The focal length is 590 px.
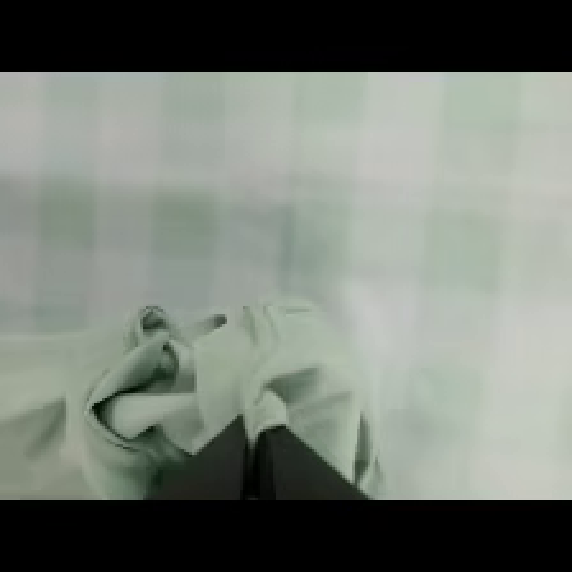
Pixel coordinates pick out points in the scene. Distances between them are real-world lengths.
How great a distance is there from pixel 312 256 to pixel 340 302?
30mm

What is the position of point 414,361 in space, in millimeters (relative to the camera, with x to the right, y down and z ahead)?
(92, 24, 322)

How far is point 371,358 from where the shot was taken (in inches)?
12.76

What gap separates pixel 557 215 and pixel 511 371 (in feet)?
0.273

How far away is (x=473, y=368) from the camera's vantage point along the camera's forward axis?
317 millimetres

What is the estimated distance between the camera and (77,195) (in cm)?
33.6

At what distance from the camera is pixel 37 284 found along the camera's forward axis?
35.5cm

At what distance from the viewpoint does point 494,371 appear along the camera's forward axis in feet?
1.031

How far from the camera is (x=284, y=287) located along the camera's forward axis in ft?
1.062

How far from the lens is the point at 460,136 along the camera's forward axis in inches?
12.03

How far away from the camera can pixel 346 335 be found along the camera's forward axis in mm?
320

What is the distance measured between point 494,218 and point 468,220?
13mm

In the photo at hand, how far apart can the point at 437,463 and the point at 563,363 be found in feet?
0.275

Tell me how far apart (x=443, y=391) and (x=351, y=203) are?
115 mm

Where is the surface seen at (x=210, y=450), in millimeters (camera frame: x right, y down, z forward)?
(-10, 37, 161)

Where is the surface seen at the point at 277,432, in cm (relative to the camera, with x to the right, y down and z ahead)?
(0.9, 3.5, 17.7)

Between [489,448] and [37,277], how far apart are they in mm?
278

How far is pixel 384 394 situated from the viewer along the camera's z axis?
1.072 ft
